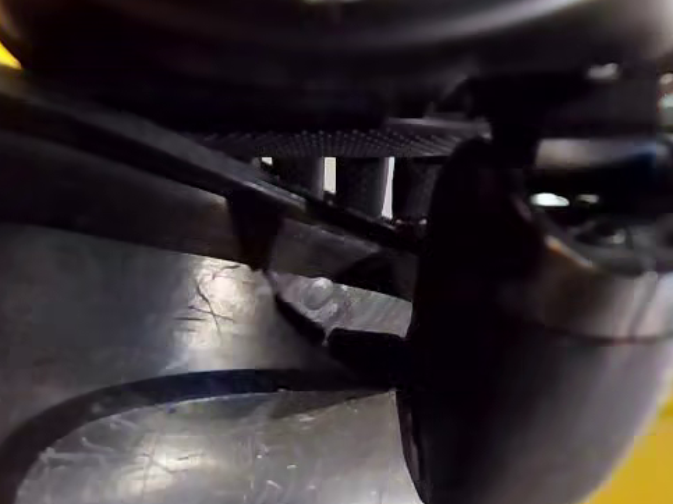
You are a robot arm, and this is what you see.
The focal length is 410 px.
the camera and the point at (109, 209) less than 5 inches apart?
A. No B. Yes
B.
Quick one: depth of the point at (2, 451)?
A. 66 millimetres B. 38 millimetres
A.
